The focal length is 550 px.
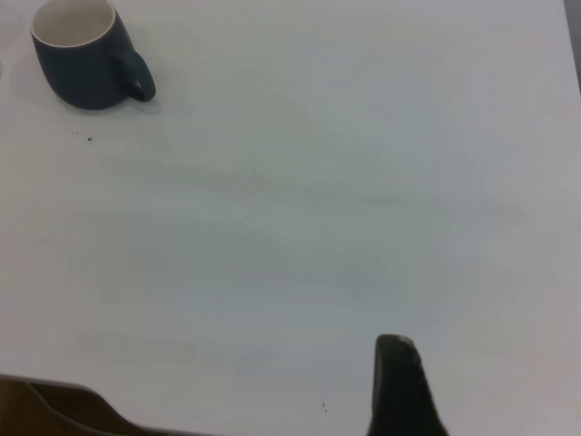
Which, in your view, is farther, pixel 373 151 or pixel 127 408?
pixel 373 151

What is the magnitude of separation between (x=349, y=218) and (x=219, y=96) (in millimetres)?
200

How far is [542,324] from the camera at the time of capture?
47.7 centimetres

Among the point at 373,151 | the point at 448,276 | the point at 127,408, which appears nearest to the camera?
the point at 127,408

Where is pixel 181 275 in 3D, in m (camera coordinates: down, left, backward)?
(0.048, 0.094, -0.497)

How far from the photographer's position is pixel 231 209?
1.740 feet

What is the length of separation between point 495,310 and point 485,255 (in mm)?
53

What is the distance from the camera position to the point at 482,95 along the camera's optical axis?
603mm

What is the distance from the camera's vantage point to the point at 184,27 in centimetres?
64.9

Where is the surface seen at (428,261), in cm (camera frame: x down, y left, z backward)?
(3.5, -13.0, -50.6)

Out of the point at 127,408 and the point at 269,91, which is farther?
the point at 269,91

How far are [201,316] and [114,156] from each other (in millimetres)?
196

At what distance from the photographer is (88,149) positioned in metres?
0.56

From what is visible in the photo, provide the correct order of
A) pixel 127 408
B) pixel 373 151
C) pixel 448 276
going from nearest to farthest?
pixel 127 408
pixel 448 276
pixel 373 151

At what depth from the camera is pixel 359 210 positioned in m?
0.53

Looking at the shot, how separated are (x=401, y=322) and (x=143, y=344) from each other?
220 mm

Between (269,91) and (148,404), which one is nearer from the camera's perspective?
(148,404)

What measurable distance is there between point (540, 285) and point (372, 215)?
0.16m

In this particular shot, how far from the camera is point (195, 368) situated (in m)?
0.46

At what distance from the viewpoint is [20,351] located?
46.2 cm

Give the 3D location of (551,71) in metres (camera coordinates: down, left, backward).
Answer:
(-0.169, -0.296, -0.621)

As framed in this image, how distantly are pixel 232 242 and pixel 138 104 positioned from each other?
197 mm

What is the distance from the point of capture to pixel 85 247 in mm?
509
